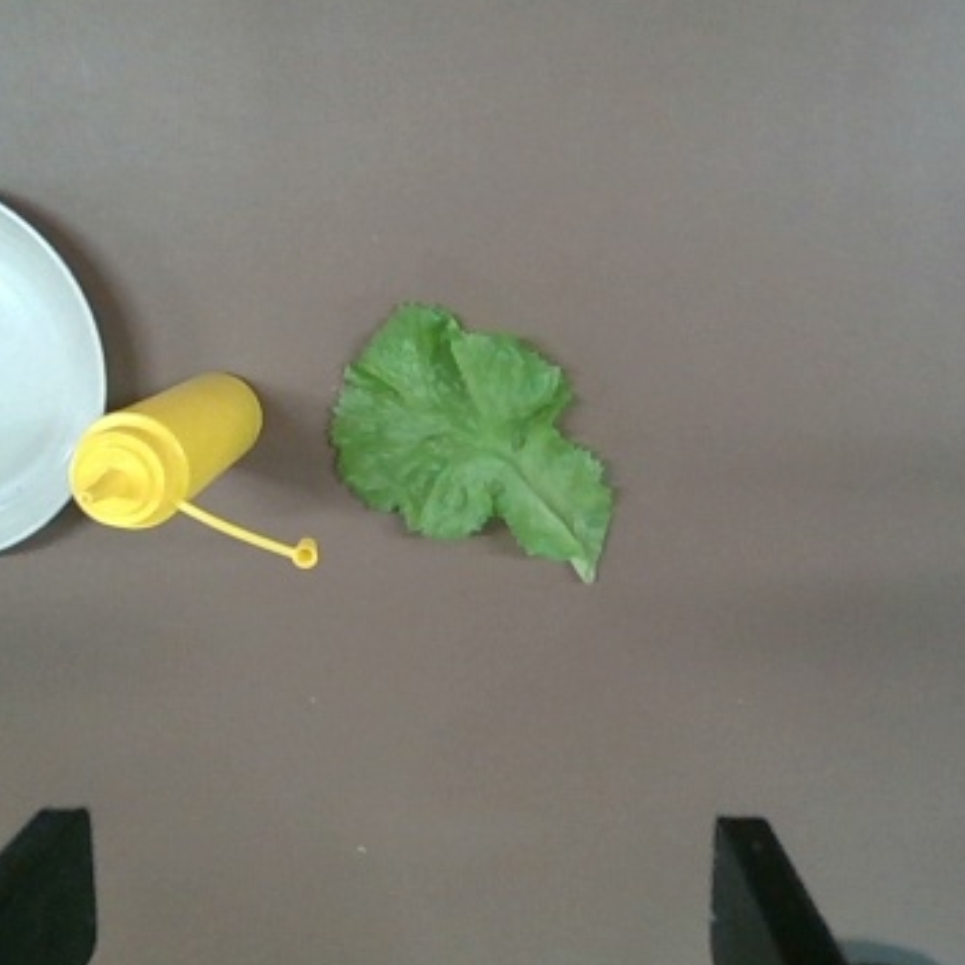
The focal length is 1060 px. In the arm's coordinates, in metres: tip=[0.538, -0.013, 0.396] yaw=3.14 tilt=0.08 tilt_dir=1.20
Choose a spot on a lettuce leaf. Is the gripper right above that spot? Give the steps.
Lettuce leaf: at (449, 438)
Going straight down, the gripper lands at: (475, 430)
Gap right in the picture ≈ -0.014 m
Gap up in the picture ≈ -0.004 m
Picture right, in the arm's axes = (cos(yaw), sin(yaw)) = (cos(3.14), sin(3.14)) = (-1.000, 0.002)
Picture up, in the arm's axes = (-sin(yaw), cos(yaw)) = (-0.002, -1.000)
Move = gap right × picture right + gap up × picture up = -0.014 × (-1.000, 0.002) + (-0.004) × (-0.002, -1.000) = (0.014, 0.004) m
New position = tip + move = (0.538, -0.013) + (0.014, 0.004) = (0.552, -0.009) m
Distance to move = √(0.014² + 0.004²) = 0.015 m
Lined up (within 0.02 m)? 0.015 < 0.02, so yes
